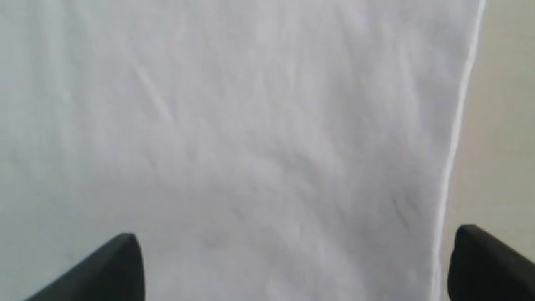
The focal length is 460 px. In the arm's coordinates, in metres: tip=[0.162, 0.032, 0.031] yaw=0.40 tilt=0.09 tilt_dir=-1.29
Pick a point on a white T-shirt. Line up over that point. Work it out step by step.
White T-shirt: pixel (233, 121)
Where the gripper would land: (301, 188)
Gap right in the image ≈ -0.022 m
Gap up in the image ≈ 0.025 m
Image right, in the arm's axes = (cos(yaw), sin(yaw)) = (cos(0.40), sin(0.40)) = (0.921, 0.389)
Image up, in the arm's axes = (-sin(yaw), cos(yaw)) = (-0.389, 0.921)
Move = gap right × image right + gap up × image up = -0.022 × (0.921, 0.389) + 0.025 × (-0.389, 0.921) = (-0.030, 0.014) m
Target = tip + move = (0.162, 0.032) + (-0.030, 0.014) = (0.132, 0.046) m
Length of the move = √((-0.030)² + 0.014²) = 0.033 m
Lined up to begin with (within 0.02 m)? 0.033 ≥ 0.02, so no
